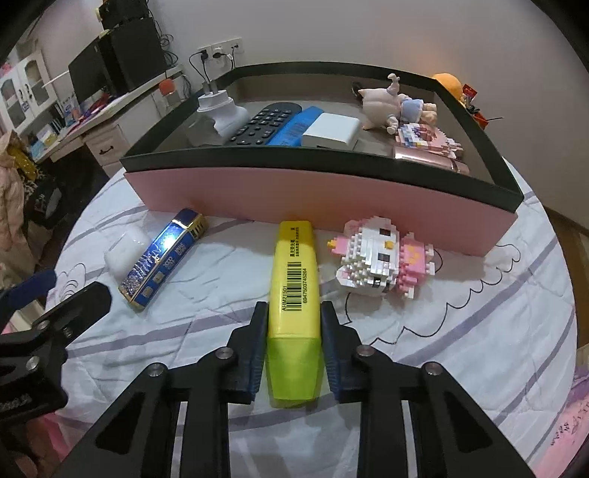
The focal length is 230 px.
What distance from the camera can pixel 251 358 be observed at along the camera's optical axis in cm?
7.6

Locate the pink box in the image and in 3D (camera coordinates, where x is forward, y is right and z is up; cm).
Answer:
(297, 197), at (13.1, 0.2, 2.4)

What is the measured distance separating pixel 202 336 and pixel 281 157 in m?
0.106

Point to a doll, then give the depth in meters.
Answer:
(394, 103), 0.178 meters

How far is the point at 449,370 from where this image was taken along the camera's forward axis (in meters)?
0.087

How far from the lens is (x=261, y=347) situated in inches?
3.51

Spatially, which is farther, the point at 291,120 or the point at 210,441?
the point at 291,120

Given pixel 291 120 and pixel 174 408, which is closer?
pixel 174 408

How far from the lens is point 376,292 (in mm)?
110

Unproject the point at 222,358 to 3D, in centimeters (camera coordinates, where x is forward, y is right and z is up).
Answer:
(7.1, -2.5, -4.2)

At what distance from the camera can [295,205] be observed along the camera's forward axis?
0.136 metres

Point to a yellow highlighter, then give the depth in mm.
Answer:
(295, 280), 117 mm

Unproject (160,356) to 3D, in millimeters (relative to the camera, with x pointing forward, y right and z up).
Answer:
(106, -78, -67)

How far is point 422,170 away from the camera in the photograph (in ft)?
0.315

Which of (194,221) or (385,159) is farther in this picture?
(194,221)

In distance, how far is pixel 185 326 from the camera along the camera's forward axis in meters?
0.118

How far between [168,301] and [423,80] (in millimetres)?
357

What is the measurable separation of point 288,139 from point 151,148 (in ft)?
0.401

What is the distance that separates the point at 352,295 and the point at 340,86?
0.886 feet

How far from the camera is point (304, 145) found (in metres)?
0.180
